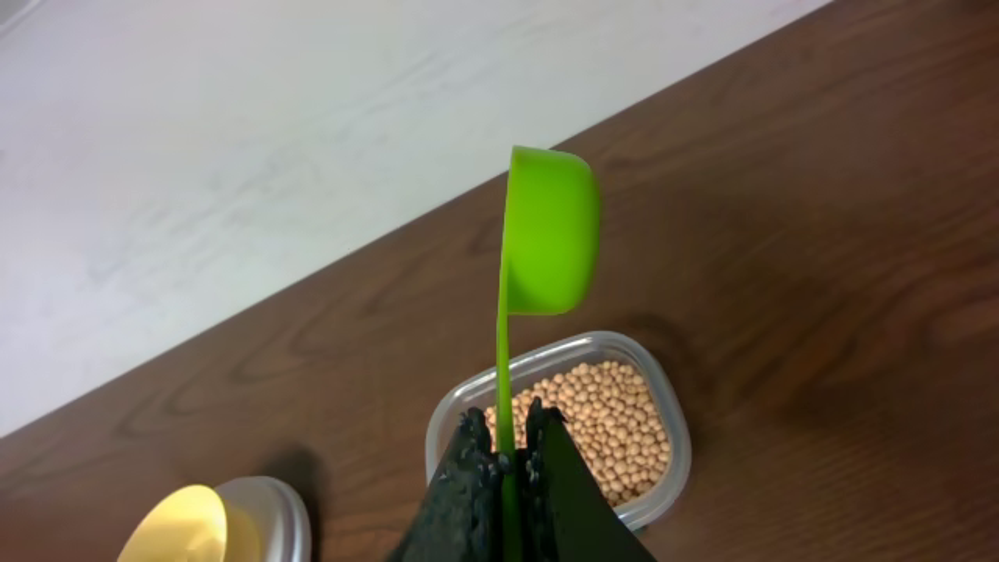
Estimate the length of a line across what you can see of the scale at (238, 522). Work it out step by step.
True size ≈ 12.9 cm
Edge pixels: (144, 519), (308, 519)
Size in the image = 308 − 144 = 164 px
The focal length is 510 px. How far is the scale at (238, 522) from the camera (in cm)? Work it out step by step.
Depth = focal length × true size ÷ size in the image = 510 × 12.9 ÷ 164 = 40.1 cm
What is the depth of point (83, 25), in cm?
42.9
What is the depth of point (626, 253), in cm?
44.8
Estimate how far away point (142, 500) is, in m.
0.56
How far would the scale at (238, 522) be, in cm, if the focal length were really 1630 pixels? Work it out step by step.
Depth = focal length × true size ÷ size in the image = 1630 × 12.9 ÷ 164 = 128.2 cm
